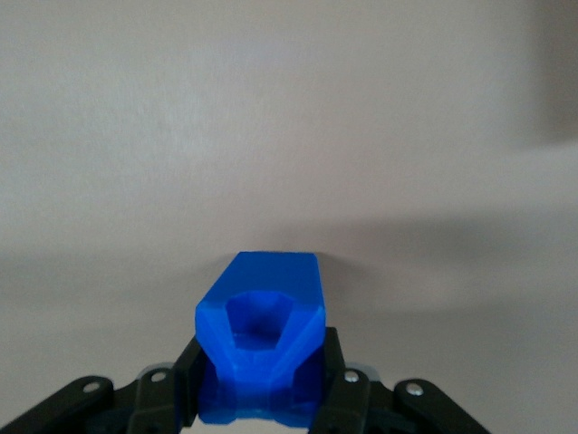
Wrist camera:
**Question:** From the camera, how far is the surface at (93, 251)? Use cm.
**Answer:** 21.7 cm

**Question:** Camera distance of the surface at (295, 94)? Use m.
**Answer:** 0.202 m

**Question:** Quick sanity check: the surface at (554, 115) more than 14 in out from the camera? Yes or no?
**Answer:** No

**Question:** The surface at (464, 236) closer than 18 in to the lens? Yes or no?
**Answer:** Yes

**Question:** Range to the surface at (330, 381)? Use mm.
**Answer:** 111 mm

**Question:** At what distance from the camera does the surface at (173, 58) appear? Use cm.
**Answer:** 20.4 cm

